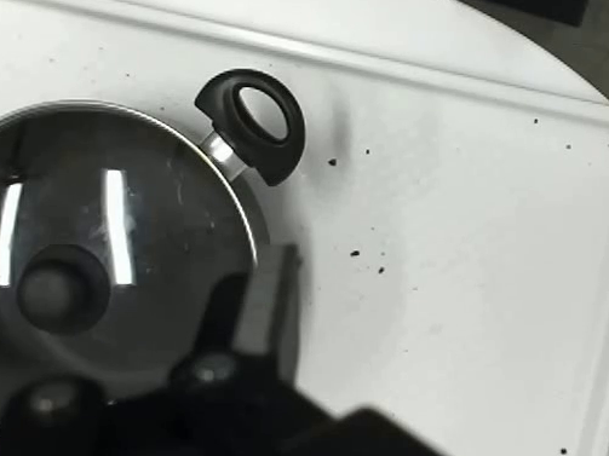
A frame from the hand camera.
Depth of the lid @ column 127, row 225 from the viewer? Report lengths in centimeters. 72.7cm.
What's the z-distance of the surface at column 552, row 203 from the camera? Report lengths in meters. 0.675m.
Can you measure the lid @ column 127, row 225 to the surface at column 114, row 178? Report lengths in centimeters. 3.9cm.
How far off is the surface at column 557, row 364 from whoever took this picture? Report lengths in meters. 0.686m.
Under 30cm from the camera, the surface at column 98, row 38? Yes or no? No.
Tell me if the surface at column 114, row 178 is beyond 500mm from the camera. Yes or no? Yes.
